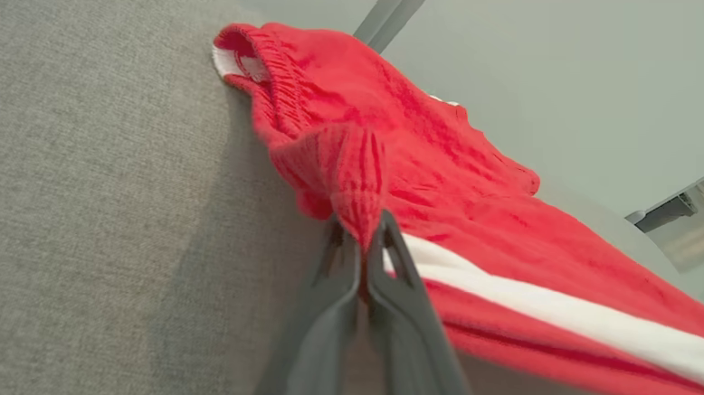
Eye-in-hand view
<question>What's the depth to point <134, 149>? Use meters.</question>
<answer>0.169 m from the camera.</answer>
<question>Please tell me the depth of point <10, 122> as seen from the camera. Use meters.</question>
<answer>Approximately 0.146 m.</answer>
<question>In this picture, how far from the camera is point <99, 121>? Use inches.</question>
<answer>6.6 in or so.</answer>
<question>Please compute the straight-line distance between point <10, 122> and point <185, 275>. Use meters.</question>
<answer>~0.079 m</answer>
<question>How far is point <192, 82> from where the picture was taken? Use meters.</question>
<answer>I'd estimate 0.211 m.</answer>
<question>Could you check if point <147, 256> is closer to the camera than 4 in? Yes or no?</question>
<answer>No</answer>
